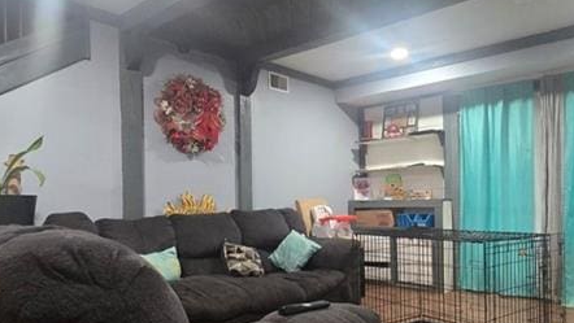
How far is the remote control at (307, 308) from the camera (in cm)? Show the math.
Edges: (278, 312), (330, 302)
Real size across the line of sight ≈ 17.2 cm
Size in the image = √((330 - 278)² + (312 - 302)²) = 53 px
Focal length ≈ 430 px
Depth = focal length × real size / size in the image = 430 × 17.2 / 53 = 139.5 cm
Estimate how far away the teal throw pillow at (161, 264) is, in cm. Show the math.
Edges: (142, 257), (175, 248)
Real size across the line of sight ≈ 24.3 cm
Size in the image = √((175 - 142)² + (257 - 248)²) = 34 px
Depth = focal length × real size / size in the image = 430 × 24.3 / 34 = 307.3 cm
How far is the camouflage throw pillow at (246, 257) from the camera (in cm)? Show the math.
Edges: (223, 259), (262, 259)
Real size across the line of sight ≈ 29.4 cm
Size in the image = 262 - 223 = 39 px
Depth = focal length × real size / size in the image = 430 × 29.4 / 39 = 324.2 cm
